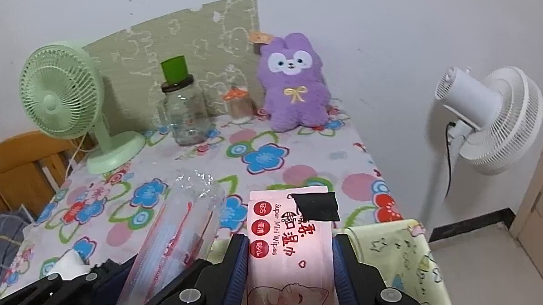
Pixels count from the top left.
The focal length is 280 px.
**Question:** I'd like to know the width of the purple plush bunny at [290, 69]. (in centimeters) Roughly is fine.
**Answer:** 12 cm

